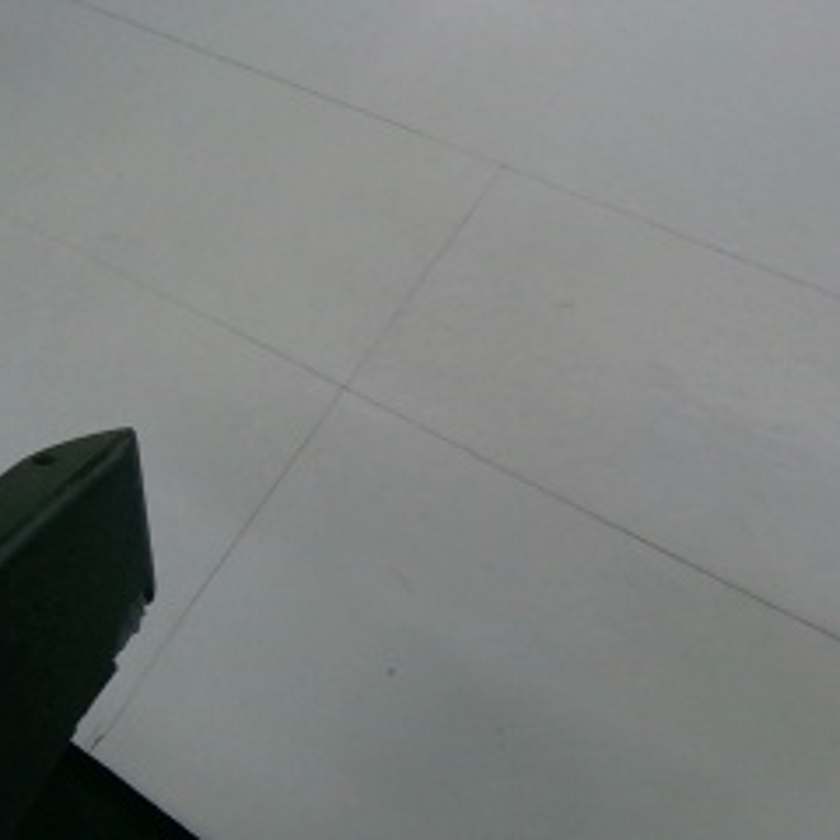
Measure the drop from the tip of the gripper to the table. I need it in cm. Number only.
8.4
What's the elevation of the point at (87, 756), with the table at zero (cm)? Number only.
0.0
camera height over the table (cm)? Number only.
18.8
